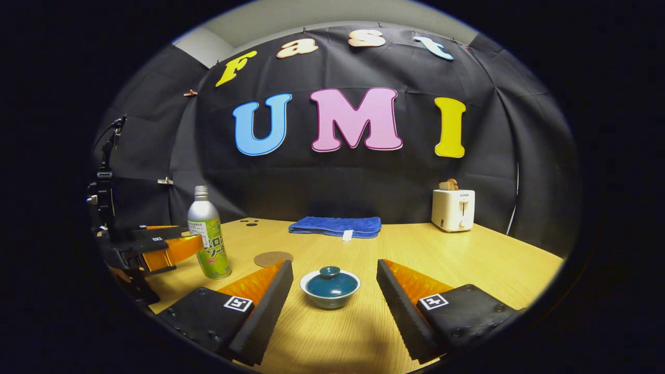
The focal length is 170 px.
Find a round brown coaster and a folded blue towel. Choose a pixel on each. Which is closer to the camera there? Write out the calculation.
Round brown coaster: pixel (273, 257), depth ≈ 36.3 cm
Folded blue towel: pixel (335, 226), depth ≈ 64.2 cm
Comparison: 36.3 < 64.2
Closer to the camera: round brown coaster
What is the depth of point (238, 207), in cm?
83.9
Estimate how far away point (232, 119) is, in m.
0.686
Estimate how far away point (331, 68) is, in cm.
57.9
